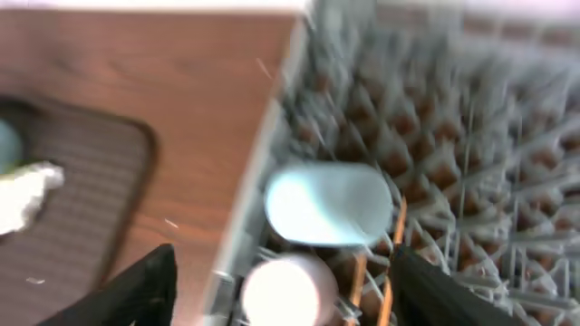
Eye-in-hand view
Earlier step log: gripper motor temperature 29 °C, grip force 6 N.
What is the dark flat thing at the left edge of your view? A dark tray or mat
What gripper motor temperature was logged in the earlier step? The gripper motor temperature was logged as 29 °C.
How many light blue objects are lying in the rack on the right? One
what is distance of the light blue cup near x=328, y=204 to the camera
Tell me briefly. Somewhere near 21.6 cm.
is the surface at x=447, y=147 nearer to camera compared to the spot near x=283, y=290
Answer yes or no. no
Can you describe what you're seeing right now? A blurry view of a brown wooden surface with a grey rack on the right holding a light blue cup-like object, a whitish-pink item and some thin orange-brown sticks, and a dark tray on the left.
